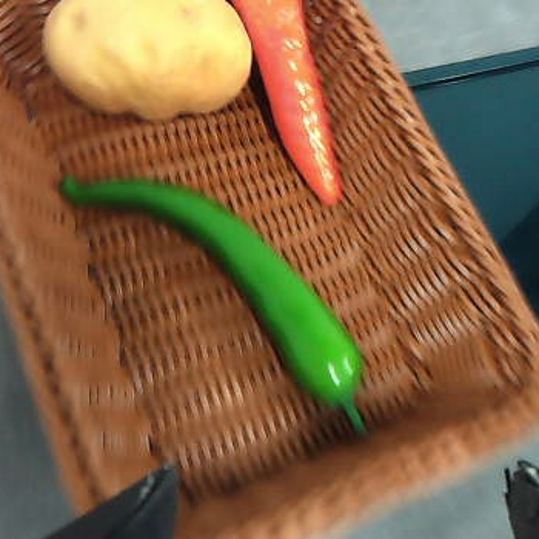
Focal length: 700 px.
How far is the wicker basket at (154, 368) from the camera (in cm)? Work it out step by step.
Actual size ≈ 19.6 cm
Edges: (5, 302), (441, 154)
Apparent size = √((441 − 5)² + (302 − 154)²) = 460 px
Depth = focal length × actual size / apparent size = 700 × 19.6 / 460 = 29.8 cm
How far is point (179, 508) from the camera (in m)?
0.282
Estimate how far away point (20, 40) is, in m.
0.331
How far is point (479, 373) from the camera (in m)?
0.307
